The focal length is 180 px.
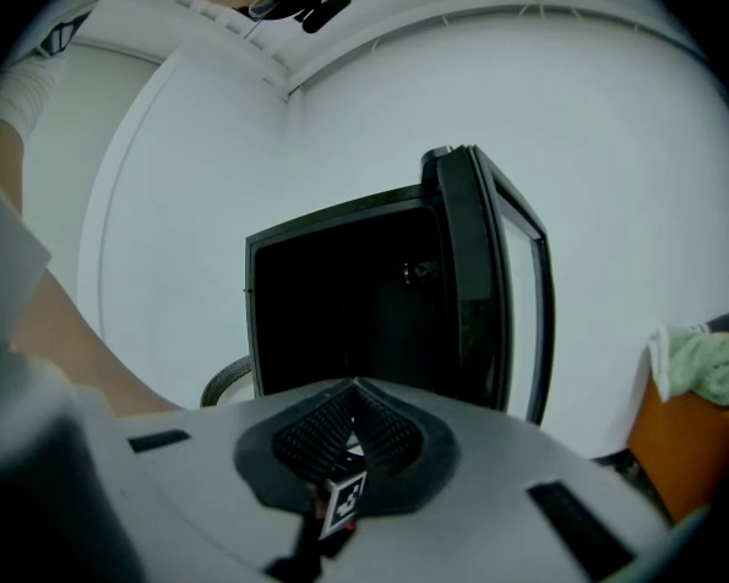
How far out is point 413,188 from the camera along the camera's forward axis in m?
0.203

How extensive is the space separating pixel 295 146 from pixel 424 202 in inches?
53.81

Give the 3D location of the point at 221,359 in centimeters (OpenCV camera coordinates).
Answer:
(-68.6, 33.6, 72.9)

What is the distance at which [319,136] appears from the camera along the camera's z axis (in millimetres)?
962

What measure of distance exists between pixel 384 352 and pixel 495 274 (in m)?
0.420

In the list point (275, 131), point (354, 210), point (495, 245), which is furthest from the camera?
point (275, 131)

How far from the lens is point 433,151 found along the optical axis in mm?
156

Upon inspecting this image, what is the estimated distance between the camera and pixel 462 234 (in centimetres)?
14.4

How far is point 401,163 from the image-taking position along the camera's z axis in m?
0.750

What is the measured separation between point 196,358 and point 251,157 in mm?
1178

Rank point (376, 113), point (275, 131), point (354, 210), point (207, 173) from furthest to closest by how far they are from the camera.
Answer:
point (275, 131), point (376, 113), point (207, 173), point (354, 210)

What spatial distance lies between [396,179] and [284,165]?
85.5 cm

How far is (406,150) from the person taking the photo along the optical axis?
2.415ft

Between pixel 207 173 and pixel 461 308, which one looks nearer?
pixel 461 308

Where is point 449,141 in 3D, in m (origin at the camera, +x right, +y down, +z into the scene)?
(0.386, -0.665, 0.648)

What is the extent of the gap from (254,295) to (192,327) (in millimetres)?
660

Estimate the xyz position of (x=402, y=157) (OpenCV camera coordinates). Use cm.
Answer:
(18.5, -63.0, 74.7)

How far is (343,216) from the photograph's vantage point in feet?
0.785

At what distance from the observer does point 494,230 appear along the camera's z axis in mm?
127

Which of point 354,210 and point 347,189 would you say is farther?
point 347,189

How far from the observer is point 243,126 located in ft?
2.627

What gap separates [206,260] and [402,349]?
36.33 inches

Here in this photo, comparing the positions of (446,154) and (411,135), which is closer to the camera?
(446,154)
